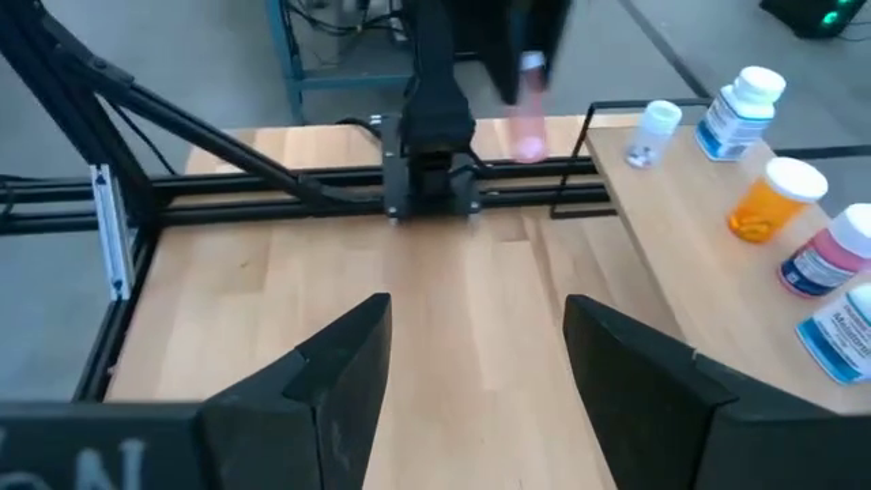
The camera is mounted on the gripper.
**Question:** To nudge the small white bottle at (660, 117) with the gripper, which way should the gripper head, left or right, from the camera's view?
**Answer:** right

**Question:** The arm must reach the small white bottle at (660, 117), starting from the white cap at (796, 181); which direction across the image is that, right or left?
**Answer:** left

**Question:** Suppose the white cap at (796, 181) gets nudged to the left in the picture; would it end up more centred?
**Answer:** yes

